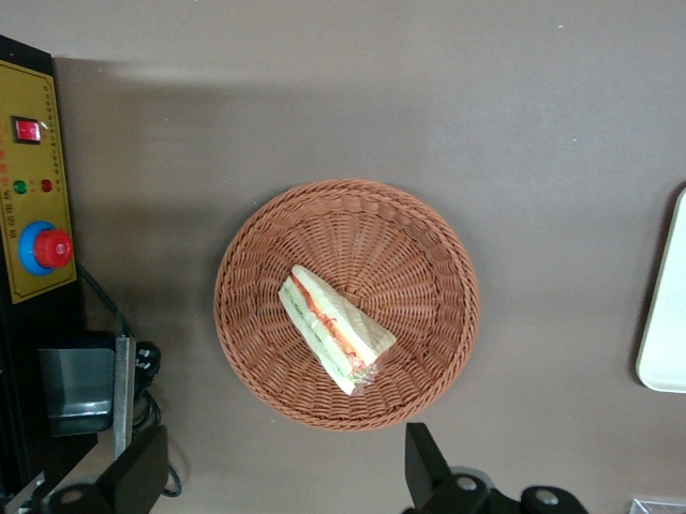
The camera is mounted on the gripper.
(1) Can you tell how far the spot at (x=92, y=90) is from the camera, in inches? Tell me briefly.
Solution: The spot at (x=92, y=90) sits about 18.5 in away.
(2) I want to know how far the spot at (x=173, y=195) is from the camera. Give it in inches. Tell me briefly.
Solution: It's about 19.4 in away.
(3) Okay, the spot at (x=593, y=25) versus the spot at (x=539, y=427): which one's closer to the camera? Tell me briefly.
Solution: That would be the spot at (x=593, y=25).
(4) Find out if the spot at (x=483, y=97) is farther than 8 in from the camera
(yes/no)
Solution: Yes
